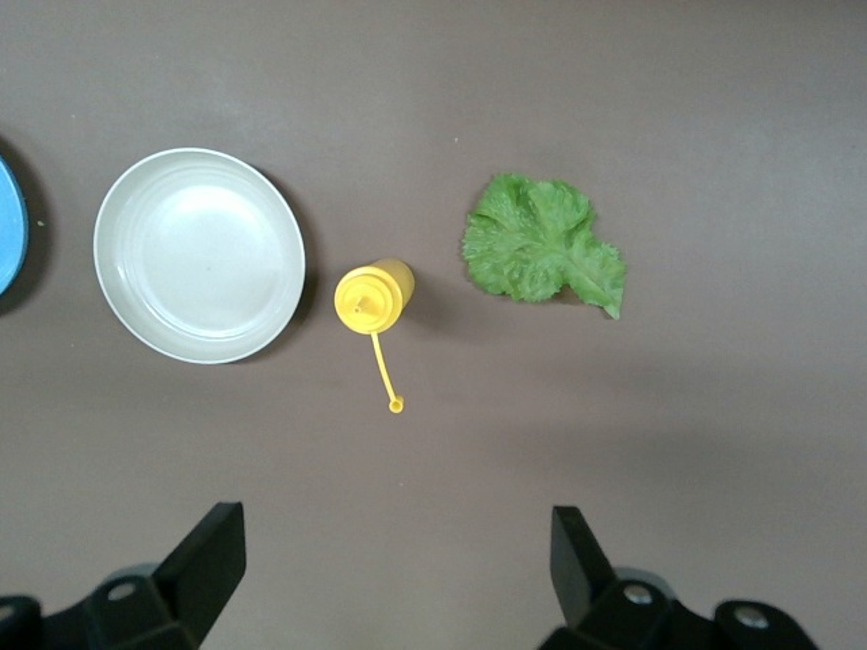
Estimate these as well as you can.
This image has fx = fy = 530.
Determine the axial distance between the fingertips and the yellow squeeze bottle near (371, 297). 0.198 meters.
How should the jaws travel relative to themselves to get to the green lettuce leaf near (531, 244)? 0.101 meters to the right, 0.098 meters up, 0.328 meters forward.
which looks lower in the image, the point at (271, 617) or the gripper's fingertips The point at (271, 617).
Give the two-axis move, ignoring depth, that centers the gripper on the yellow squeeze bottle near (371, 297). 0.031 meters to the left, 0.058 meters up.
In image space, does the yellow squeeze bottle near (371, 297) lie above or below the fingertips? Above.
